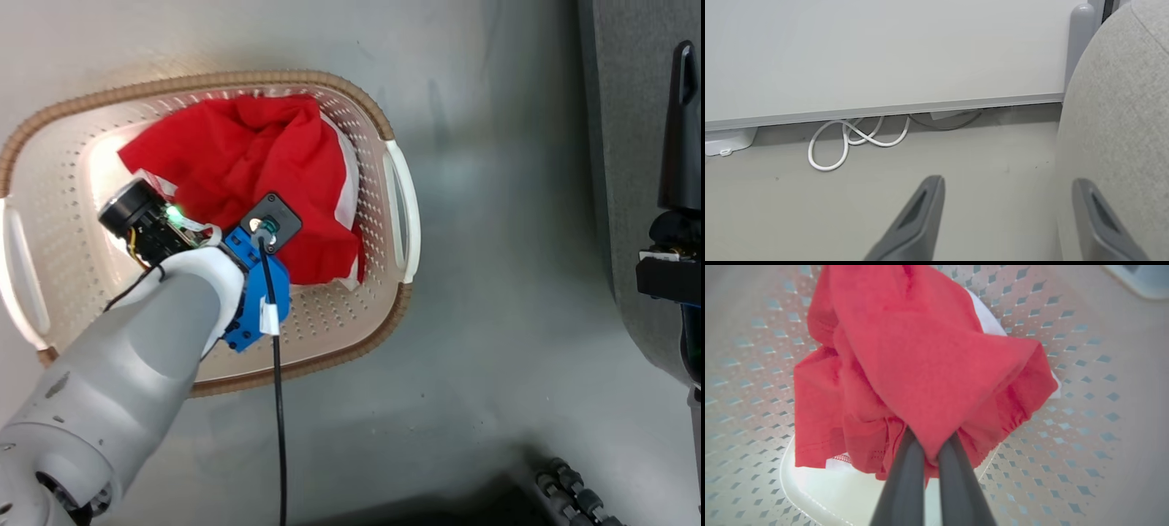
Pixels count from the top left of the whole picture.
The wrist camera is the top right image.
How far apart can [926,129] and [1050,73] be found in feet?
0.92

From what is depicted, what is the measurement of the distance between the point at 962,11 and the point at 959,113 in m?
0.24

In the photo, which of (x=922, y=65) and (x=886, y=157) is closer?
(x=922, y=65)

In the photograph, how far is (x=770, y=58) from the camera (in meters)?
0.61

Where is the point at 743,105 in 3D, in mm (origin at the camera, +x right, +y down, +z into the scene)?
(-345, -41, 677)

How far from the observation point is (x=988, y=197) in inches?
20.80

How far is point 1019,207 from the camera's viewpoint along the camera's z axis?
49.9cm

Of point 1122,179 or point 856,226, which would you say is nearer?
point 1122,179

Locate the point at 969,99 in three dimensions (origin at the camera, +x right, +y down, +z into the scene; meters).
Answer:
(0.062, -0.058, 0.626)

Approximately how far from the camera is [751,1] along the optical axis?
56.2cm

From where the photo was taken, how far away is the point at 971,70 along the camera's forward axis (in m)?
0.59

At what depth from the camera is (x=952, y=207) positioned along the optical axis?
525 mm

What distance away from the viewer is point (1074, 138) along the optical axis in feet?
0.81

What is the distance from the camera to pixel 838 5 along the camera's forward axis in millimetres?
552

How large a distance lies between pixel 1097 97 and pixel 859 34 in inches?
17.60

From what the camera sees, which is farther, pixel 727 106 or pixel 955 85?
pixel 727 106

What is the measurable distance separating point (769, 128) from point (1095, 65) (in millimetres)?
752
